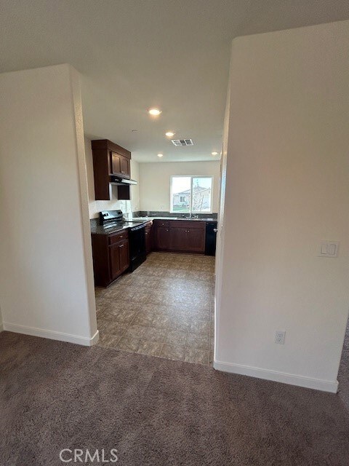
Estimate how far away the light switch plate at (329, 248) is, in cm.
137.4
